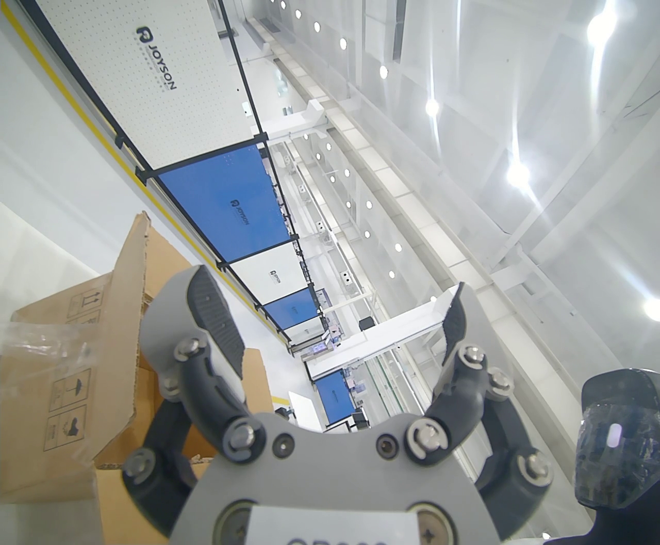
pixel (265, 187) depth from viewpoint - 2.669 metres
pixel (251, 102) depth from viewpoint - 2.025 metres
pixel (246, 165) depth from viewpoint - 2.394 metres
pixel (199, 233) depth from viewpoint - 2.805 metres
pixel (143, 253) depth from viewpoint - 0.244 metres
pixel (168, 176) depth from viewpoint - 2.198 metres
